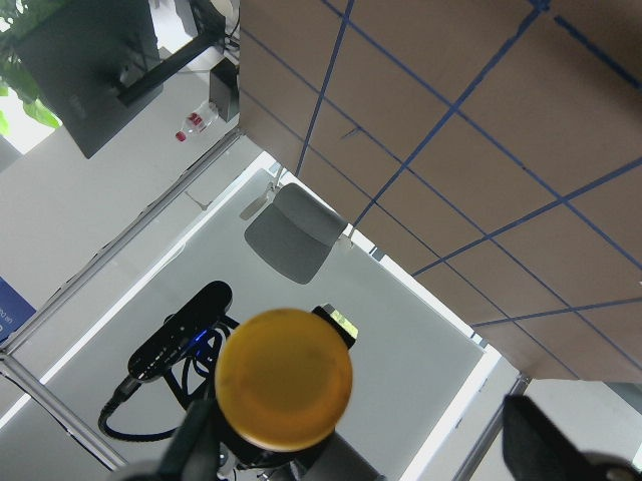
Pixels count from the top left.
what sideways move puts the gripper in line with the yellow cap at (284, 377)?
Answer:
2.4 cm left, more or less.
